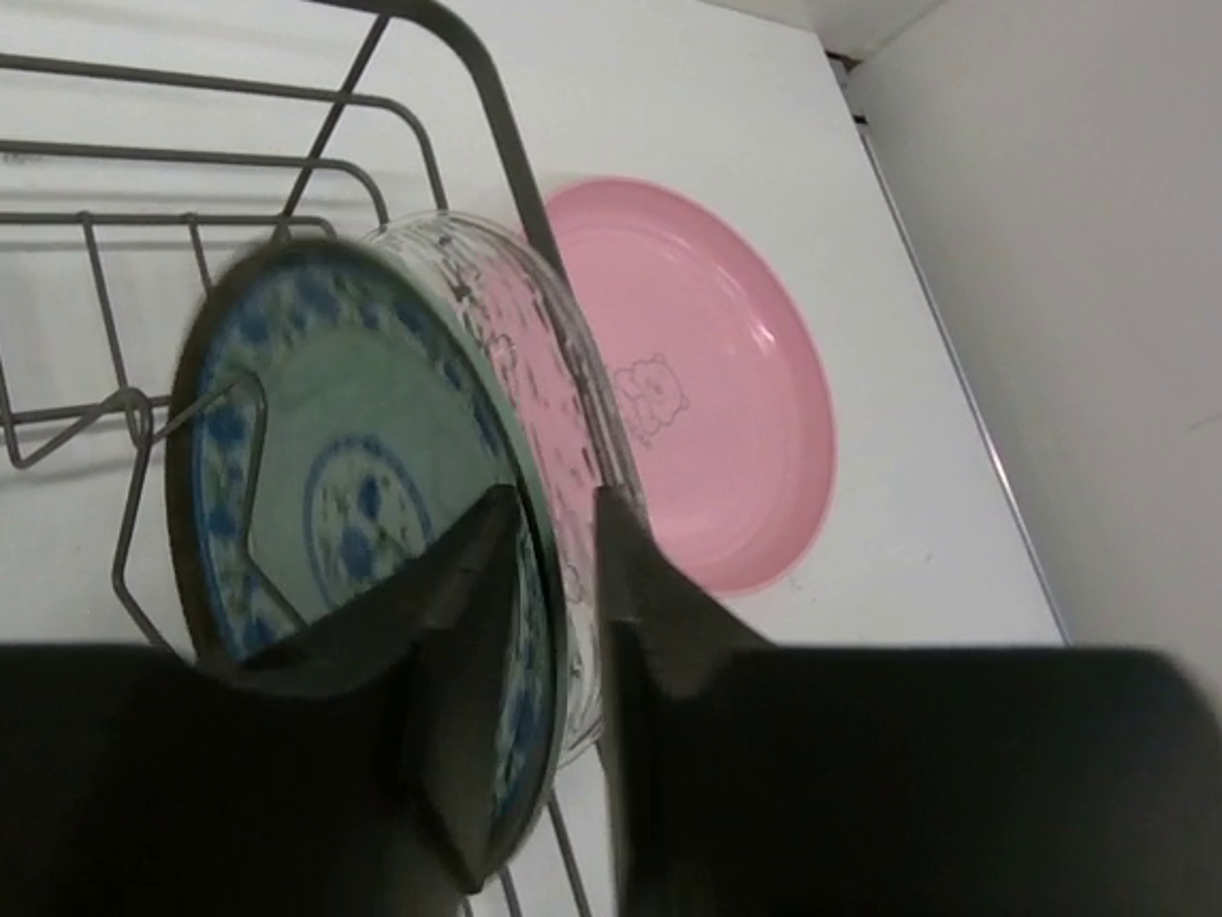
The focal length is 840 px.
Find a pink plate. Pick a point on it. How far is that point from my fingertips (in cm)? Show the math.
Where the fingertips would meet: pixel (553, 506), depth ~ 14.9 cm
Pink plate: pixel (706, 346), depth ~ 42.5 cm
Ahead = object depth - fingertip depth = 42.5 - 14.9 = 27.6 cm
Right of the fingertips ~ 6.7 cm
Down from the fingertips ~ -4.6 cm
Straight-line distance = sqrt(ahead**2 + right**2 + down**2) = sqrt(27.6**2 + 6.7**2 + (-4.6)**2) = 28.8 cm
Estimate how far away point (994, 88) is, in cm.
61.2
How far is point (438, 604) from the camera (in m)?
0.090
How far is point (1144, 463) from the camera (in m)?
0.560
